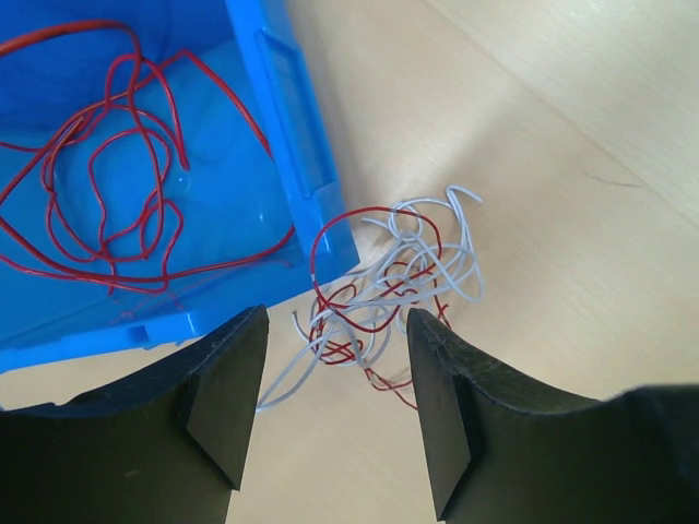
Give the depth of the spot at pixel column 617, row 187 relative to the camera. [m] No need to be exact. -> Roughly 0.20 metres.
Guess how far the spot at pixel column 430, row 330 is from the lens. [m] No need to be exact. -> Roughly 0.12 metres.
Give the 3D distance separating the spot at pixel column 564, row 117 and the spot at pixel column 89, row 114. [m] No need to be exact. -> Roughly 0.28 metres.
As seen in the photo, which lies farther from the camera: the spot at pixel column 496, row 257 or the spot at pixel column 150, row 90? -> The spot at pixel column 150, row 90.
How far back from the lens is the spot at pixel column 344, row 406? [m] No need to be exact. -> Roughly 0.28 metres.
